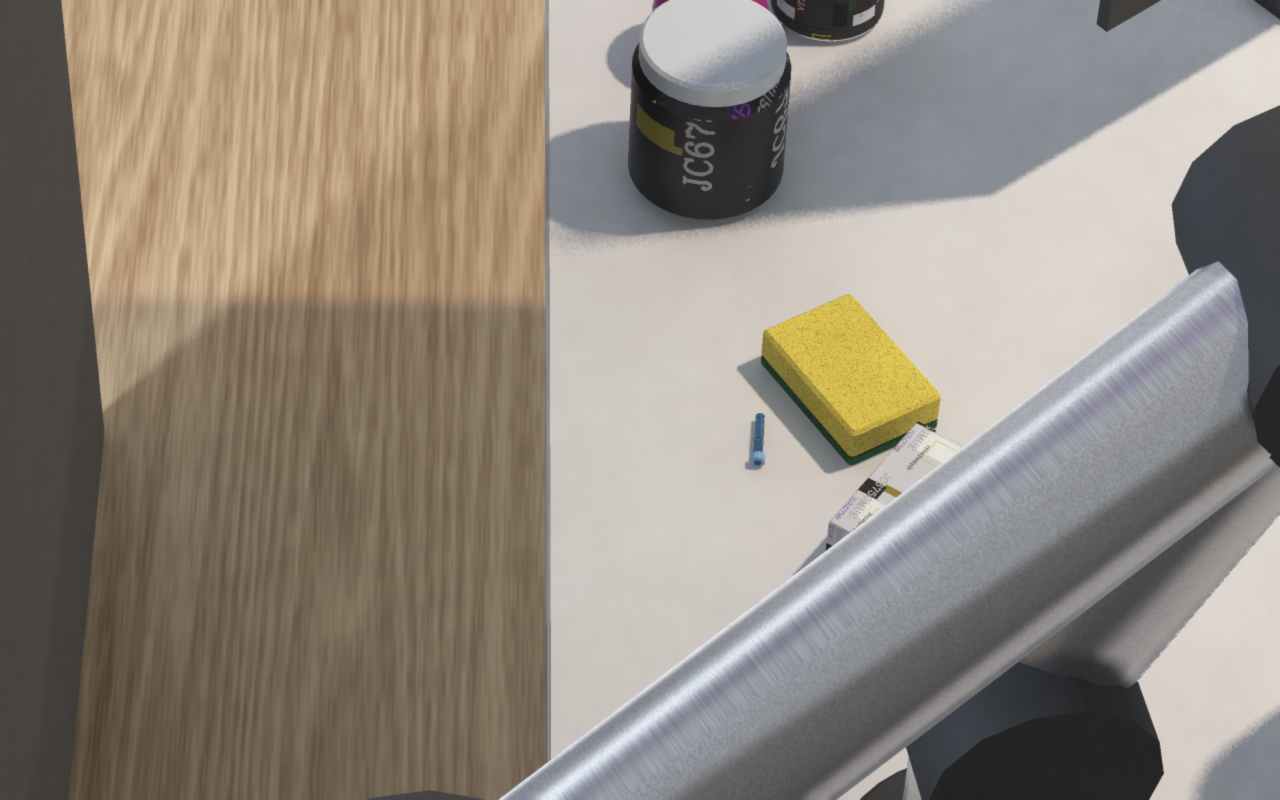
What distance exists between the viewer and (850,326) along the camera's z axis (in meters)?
2.112

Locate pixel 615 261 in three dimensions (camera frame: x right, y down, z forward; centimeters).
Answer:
(-1.3, -7.6, 217.6)

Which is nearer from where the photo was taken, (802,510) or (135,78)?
(802,510)

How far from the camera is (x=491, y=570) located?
2947 millimetres

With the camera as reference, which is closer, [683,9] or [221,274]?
[683,9]

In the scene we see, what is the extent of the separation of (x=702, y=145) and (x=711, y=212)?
51 millimetres

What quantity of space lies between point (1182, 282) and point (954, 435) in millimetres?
496

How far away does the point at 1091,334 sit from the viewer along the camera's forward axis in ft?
7.054

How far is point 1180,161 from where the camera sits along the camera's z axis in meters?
2.243

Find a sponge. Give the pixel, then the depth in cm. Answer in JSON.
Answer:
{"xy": [849, 378], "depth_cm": 208.7}

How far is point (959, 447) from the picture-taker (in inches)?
80.63

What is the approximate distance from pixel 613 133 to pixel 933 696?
72.9 centimetres

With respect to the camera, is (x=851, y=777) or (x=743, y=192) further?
(x=743, y=192)

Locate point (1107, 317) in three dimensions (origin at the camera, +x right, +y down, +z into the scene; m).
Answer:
(0.254, -0.045, 2.159)

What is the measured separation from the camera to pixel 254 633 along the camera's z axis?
2899mm

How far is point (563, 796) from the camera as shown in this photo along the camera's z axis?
1.577 metres

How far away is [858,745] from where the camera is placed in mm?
1576

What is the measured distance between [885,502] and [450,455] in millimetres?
1037

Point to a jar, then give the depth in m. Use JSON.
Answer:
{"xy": [709, 107], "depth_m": 2.136}
